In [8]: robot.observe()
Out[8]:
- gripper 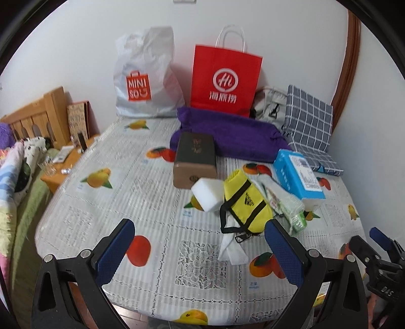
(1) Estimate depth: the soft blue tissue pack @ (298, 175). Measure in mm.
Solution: 304 mm
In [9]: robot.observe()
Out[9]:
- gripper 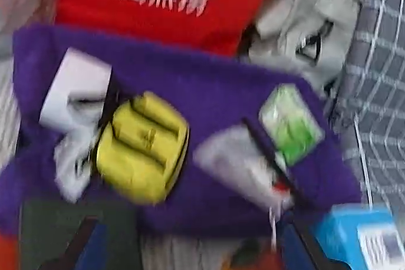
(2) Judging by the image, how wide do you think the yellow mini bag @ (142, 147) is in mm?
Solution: 76 mm
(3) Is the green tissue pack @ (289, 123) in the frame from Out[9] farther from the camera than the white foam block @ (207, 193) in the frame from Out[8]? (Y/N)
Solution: Y
